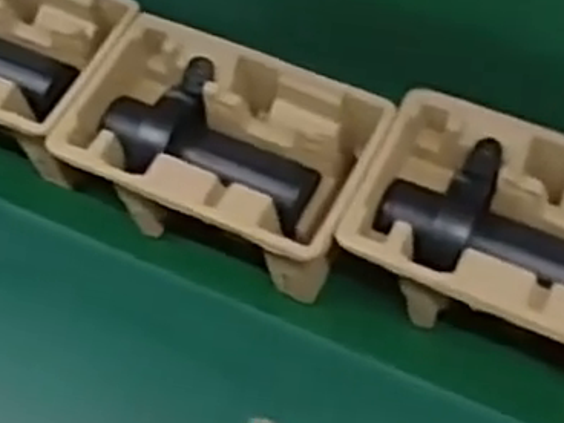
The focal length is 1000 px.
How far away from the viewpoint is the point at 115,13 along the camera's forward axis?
0.808m

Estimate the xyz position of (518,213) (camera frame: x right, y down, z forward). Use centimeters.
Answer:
(16.9, 0.2, 71.9)

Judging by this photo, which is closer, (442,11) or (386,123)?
(386,123)

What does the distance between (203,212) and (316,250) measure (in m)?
0.084

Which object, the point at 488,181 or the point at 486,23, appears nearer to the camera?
the point at 488,181

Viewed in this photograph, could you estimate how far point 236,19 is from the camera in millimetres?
1464

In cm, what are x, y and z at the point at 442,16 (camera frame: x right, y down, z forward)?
(23.8, -29.1, 149.1)

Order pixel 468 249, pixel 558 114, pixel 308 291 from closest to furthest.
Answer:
pixel 468 249
pixel 308 291
pixel 558 114

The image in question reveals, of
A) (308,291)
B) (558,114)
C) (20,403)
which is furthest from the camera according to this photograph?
(558,114)

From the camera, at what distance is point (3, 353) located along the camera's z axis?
2.893 ft

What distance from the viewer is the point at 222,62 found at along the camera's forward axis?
2.533 ft

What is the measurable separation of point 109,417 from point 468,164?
41.3cm

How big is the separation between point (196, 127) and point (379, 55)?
80.3 cm

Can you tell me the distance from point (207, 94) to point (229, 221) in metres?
0.115

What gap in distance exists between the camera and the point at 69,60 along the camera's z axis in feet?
2.679

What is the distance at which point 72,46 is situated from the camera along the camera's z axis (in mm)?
805

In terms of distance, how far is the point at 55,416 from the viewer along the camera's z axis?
893mm

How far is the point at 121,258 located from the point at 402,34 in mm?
741

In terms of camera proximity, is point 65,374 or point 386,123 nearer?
point 386,123

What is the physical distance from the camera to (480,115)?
71.8 cm

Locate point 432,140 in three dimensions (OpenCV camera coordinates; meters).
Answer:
(0.112, -0.053, 0.747)

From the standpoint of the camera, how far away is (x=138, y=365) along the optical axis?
0.928 metres

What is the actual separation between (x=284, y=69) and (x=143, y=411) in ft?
1.171
